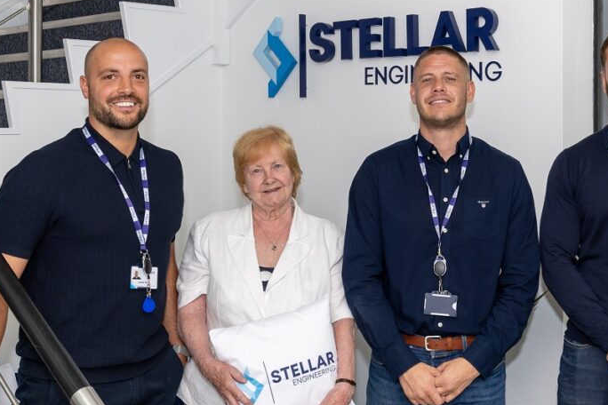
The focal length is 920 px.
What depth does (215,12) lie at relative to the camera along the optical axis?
425 centimetres

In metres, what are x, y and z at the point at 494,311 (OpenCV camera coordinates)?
(0.56, 0.32, 2.68)

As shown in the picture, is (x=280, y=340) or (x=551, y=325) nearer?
(x=280, y=340)

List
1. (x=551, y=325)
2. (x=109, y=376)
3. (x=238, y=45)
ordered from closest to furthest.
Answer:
(x=109, y=376)
(x=551, y=325)
(x=238, y=45)

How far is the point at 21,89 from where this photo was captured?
3.42 metres

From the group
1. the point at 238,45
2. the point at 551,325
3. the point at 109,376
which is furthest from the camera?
the point at 238,45

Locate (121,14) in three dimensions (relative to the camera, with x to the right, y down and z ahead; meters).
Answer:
(-0.77, -0.79, 3.87)

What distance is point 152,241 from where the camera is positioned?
260cm

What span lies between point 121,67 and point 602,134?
1451 millimetres

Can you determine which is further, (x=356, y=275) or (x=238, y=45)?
(x=238, y=45)

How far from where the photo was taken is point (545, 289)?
132 inches

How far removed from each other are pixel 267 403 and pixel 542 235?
97cm

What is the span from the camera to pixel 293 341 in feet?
8.83

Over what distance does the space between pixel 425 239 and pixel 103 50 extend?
108 centimetres

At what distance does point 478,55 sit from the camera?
347 centimetres

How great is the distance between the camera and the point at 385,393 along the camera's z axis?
9.03 ft

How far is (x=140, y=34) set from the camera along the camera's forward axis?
12.8 feet

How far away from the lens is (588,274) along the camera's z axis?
2.72 meters

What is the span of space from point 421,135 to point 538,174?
724 millimetres

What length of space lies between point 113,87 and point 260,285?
2.46 feet

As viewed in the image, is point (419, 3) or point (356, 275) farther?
point (419, 3)

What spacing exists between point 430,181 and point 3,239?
1.23 meters

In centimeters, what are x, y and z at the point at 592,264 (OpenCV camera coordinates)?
(86, 18, 271)
